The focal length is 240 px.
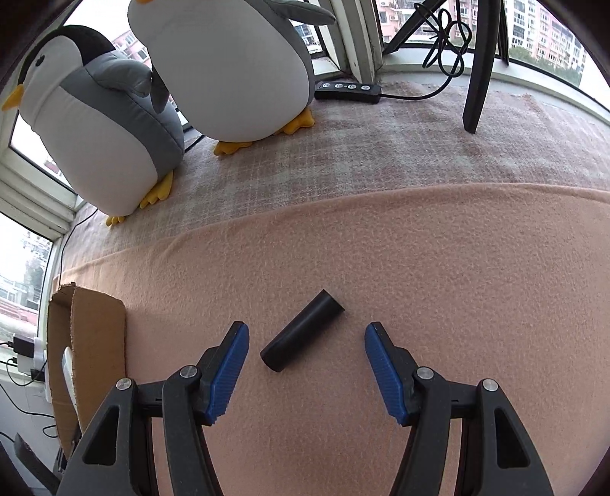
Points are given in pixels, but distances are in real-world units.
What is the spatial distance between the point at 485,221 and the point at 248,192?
0.180 metres

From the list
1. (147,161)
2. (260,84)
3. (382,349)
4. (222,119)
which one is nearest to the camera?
(382,349)

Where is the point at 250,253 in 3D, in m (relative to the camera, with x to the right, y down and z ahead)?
(-0.039, -0.008, 0.161)

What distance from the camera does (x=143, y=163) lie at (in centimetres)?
18.6

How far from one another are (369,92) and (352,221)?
0.141 meters

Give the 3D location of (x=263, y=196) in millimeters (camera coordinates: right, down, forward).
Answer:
(-33, -54, 177)

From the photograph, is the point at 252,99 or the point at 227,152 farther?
the point at 227,152

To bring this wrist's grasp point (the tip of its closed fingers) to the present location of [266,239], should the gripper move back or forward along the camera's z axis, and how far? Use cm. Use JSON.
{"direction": "forward", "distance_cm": 3.2}

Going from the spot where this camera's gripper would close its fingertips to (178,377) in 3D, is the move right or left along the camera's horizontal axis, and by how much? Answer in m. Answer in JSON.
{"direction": "left", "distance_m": 0.046}

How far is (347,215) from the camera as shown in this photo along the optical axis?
0.486 ft

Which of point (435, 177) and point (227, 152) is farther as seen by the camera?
point (227, 152)

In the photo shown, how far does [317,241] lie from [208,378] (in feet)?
0.341

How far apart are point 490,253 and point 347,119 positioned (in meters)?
0.161

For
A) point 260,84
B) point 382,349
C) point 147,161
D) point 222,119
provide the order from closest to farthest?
point 382,349 < point 260,84 < point 222,119 < point 147,161

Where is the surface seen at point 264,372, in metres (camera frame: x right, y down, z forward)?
(-0.025, 0.066, 0.132)

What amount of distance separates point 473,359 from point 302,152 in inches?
7.60

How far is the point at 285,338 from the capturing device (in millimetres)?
121

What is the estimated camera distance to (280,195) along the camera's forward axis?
0.173 m

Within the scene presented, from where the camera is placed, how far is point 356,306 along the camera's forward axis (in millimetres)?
130

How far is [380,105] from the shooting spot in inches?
6.91

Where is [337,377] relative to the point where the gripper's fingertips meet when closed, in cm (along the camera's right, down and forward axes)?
(1.6, 2.6, -0.9)

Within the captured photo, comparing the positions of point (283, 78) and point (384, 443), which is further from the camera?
point (283, 78)

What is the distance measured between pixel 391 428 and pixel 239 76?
0.251 m

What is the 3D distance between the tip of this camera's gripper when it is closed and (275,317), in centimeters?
2.4

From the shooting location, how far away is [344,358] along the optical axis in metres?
0.123

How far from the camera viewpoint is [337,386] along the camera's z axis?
0.388ft

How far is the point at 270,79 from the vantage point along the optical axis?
13.7 centimetres
